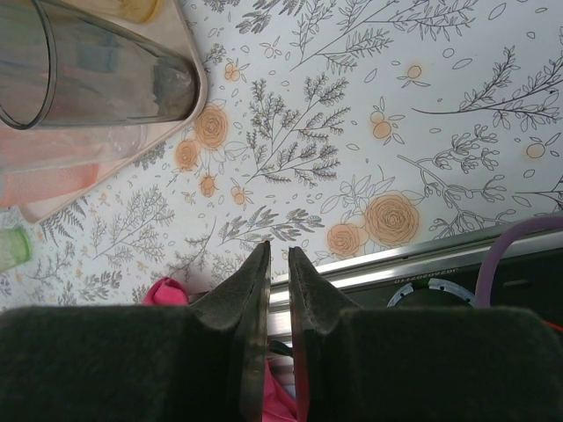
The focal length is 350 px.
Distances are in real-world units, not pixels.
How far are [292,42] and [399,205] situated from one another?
150 millimetres

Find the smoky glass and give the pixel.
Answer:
(98, 61)

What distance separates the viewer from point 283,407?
0.307 m

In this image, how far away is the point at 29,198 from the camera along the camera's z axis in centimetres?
34.4

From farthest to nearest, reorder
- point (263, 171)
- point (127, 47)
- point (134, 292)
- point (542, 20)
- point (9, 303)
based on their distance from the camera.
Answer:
point (9, 303) > point (134, 292) > point (263, 171) > point (127, 47) > point (542, 20)

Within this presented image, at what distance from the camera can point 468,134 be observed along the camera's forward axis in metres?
0.222

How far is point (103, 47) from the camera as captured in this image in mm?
217

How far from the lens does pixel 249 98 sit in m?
0.296

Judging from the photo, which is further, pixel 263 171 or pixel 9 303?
pixel 9 303

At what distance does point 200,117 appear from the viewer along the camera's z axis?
0.324 metres

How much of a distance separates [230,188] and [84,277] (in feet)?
0.926

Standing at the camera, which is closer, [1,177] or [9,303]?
[1,177]

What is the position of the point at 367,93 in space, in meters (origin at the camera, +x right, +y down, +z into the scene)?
(0.060, -0.084, 0.248)

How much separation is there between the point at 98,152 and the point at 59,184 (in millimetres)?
85

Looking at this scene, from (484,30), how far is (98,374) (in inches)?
10.17

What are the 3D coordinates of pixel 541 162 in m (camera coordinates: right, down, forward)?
(0.155, -0.029, 0.206)

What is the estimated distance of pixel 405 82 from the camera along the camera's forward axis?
23.5 cm

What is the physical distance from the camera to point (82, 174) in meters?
0.389
